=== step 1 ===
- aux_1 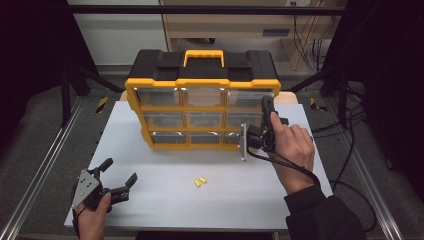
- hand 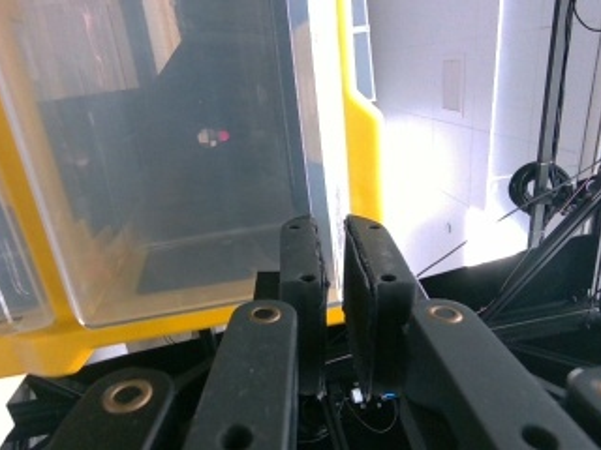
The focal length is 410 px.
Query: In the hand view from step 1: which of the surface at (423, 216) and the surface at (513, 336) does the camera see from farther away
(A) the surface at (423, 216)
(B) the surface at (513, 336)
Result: (A) the surface at (423, 216)
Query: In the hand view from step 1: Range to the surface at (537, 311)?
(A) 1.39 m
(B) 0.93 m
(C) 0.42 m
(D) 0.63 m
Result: (A) 1.39 m
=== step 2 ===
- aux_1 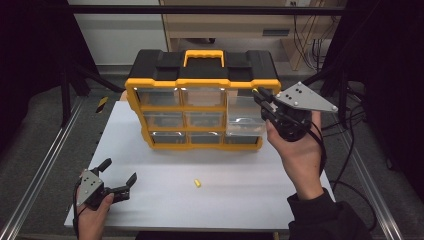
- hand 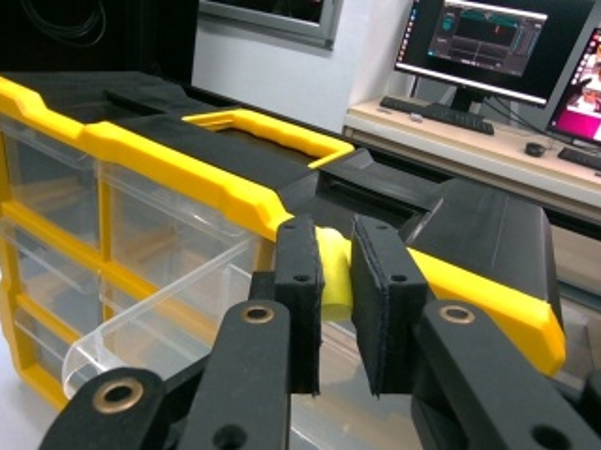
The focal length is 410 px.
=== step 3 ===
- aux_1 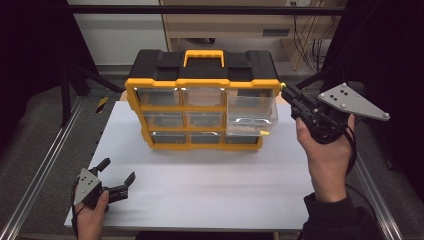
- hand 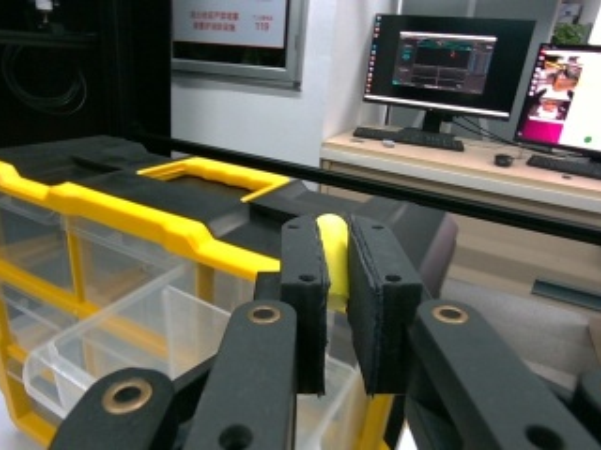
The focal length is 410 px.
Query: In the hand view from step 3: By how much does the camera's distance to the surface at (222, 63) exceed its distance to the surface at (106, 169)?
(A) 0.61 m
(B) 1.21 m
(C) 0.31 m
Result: (B) 1.21 m
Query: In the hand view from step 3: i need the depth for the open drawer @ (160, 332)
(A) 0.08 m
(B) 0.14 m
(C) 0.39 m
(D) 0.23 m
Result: (D) 0.23 m
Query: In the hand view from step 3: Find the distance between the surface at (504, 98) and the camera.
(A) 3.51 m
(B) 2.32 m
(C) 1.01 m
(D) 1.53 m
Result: (D) 1.53 m
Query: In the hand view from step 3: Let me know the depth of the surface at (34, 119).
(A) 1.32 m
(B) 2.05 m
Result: (A) 1.32 m
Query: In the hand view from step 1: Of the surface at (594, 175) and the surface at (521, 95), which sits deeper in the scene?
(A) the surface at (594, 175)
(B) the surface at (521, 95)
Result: (B) the surface at (521, 95)
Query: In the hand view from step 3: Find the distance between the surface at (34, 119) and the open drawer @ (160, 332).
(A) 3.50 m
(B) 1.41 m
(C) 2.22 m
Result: (B) 1.41 m
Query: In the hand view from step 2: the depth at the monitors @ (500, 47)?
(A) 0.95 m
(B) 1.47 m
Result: (B) 1.47 m
